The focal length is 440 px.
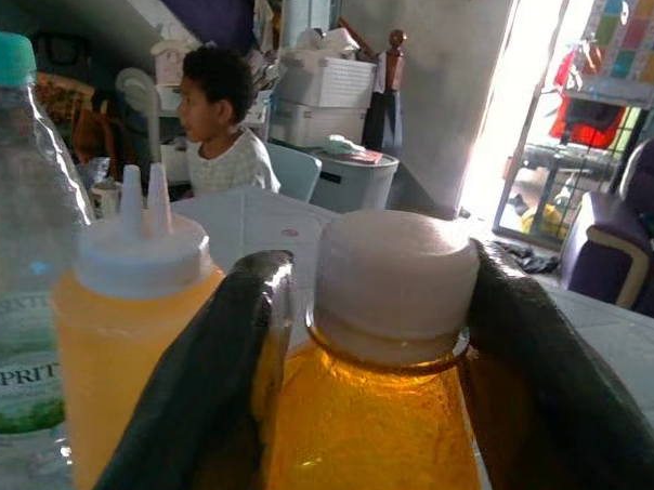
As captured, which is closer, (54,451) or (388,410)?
(388,410)

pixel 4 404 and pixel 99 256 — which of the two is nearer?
pixel 99 256

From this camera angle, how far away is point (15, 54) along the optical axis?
0.16 metres

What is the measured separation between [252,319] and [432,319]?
30 millimetres

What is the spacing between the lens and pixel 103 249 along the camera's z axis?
0.415ft

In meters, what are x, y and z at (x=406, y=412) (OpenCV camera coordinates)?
(0.015, 0.031, 0.081)

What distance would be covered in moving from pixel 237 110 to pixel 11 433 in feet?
3.28

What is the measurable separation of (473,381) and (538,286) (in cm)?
2.1

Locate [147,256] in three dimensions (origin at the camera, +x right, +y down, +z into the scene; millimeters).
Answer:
(-52, 3, 127)

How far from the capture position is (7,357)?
6.59 inches

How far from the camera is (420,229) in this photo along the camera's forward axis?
82 millimetres

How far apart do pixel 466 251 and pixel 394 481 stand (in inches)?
1.83

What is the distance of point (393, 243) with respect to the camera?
0.07 metres

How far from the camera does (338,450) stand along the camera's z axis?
0.08 meters

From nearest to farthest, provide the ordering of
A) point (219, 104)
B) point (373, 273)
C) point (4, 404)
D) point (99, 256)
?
1. point (373, 273)
2. point (99, 256)
3. point (4, 404)
4. point (219, 104)

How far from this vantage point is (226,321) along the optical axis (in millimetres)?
66

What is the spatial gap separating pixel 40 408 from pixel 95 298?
87 millimetres

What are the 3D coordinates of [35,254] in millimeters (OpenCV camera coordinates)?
(-108, 4, 164)

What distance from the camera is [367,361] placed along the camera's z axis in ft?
0.25

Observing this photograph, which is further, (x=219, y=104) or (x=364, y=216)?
(x=219, y=104)

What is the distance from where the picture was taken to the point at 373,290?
73 millimetres

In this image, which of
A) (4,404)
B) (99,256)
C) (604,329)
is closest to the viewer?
(99,256)
